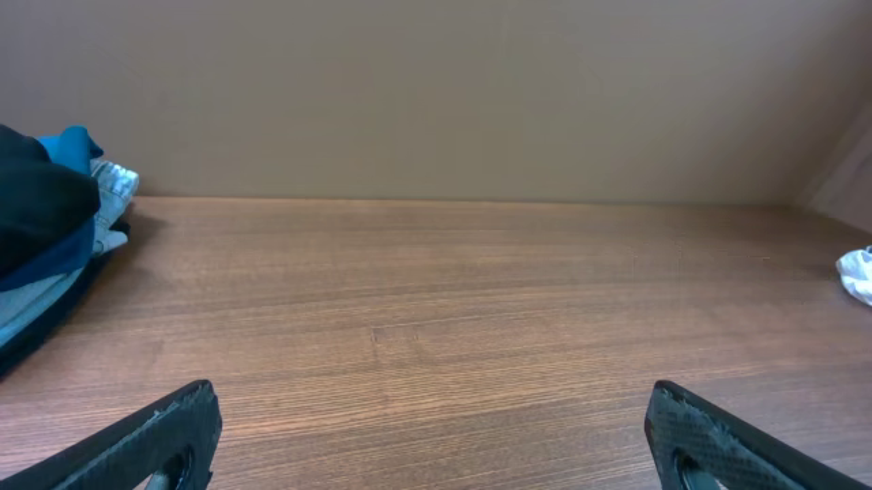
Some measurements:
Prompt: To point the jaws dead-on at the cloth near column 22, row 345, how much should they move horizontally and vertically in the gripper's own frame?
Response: In the gripper's frame, pointing the fingers straight at the cloth near column 22, row 345 calls for a shift of 298 mm left and 129 mm down.

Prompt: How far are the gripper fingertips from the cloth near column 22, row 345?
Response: The fingertips are 371 mm from the cloth near column 22, row 345.

